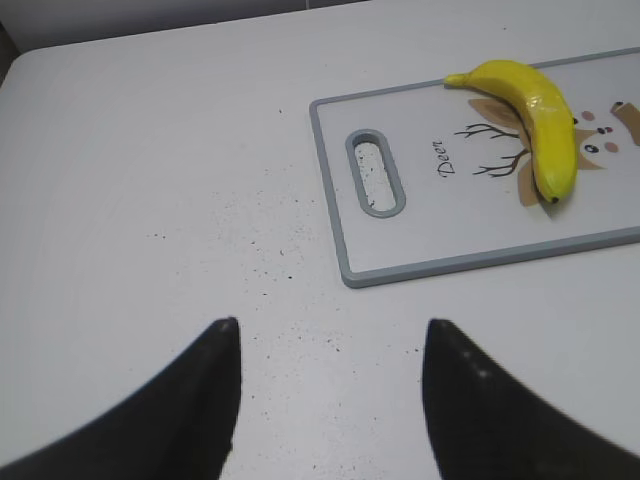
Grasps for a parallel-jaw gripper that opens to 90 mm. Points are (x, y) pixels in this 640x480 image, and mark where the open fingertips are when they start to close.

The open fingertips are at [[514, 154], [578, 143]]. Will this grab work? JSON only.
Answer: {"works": true}

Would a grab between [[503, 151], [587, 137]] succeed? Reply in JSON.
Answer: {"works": true}

